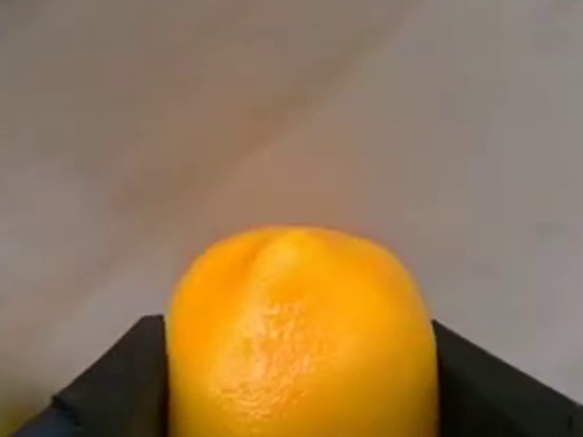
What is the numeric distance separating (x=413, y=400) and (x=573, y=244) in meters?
0.067

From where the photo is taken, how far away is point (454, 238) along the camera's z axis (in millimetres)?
132

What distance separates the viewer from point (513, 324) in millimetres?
144

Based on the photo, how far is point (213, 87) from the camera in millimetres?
110

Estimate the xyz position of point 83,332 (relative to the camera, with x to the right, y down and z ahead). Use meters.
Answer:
(-0.041, 0.022, 0.128)

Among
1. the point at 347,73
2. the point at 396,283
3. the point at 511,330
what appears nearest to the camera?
the point at 396,283

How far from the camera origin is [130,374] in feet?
0.267

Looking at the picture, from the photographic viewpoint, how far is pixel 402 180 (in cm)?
12.4

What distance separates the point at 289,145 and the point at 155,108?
2.4 cm

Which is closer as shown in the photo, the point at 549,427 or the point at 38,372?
the point at 549,427

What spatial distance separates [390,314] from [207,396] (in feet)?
0.085

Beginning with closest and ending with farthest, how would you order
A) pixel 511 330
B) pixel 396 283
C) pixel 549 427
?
1. pixel 549 427
2. pixel 396 283
3. pixel 511 330

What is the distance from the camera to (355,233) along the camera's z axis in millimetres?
128

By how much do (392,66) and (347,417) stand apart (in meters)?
0.060

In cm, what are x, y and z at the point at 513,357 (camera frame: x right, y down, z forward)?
(4.8, 3.1, 14.9)

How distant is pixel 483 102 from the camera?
0.392 ft

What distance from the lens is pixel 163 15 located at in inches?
4.07

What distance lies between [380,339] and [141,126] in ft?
0.177

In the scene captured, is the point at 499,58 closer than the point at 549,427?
No

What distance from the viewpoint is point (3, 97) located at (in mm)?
105

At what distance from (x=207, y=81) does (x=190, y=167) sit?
0.051ft

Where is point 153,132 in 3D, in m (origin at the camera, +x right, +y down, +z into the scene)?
(-0.023, -0.014, 0.112)

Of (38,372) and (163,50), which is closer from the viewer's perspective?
(163,50)
